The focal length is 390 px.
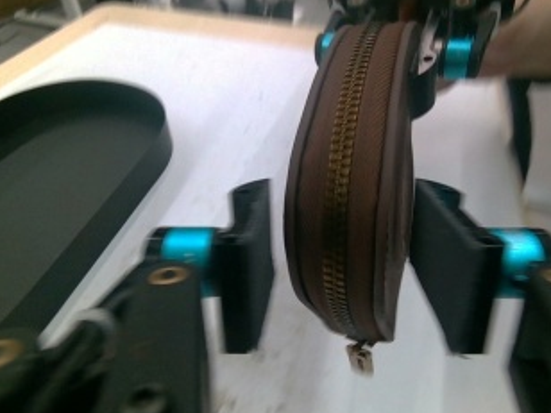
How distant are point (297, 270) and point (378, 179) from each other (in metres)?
0.030

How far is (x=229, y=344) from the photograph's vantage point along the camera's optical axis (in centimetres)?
9.2

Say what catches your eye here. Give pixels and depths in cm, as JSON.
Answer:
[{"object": "pouch", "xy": [349, 172], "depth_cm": 8.6}]

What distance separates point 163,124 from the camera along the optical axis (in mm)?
322

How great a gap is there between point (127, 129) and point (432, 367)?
1.024 feet

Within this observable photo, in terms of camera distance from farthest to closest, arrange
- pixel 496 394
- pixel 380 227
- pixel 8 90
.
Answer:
1. pixel 8 90
2. pixel 496 394
3. pixel 380 227

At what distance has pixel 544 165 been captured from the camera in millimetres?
1354

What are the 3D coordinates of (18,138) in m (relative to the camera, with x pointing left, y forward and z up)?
(0.221, 0.355, 0.059)

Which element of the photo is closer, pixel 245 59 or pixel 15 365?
pixel 15 365

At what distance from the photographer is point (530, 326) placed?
0.068 metres

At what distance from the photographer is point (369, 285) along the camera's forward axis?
3.52 inches

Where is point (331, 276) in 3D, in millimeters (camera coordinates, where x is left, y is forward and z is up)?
(-14, 92, -17)

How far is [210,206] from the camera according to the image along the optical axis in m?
0.297

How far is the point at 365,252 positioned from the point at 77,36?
0.558m

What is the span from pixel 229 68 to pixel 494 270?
1.375ft

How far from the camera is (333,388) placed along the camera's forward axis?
203 millimetres

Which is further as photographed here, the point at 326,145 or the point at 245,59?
the point at 245,59

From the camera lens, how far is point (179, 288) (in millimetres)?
71
